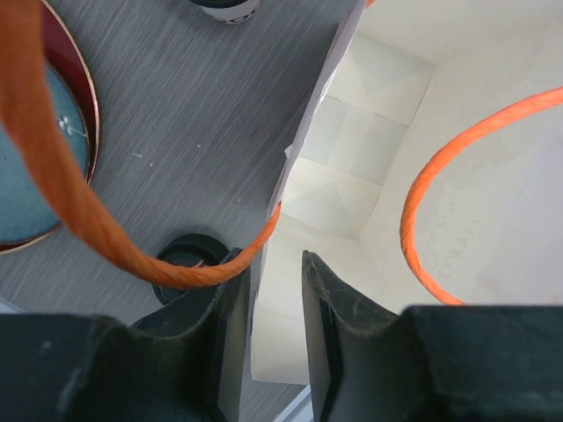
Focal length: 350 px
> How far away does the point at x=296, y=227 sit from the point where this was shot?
roughly 39.4 cm
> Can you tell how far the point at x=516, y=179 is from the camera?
roughly 18.6 cm
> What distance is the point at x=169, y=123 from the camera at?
roughly 36.4 cm
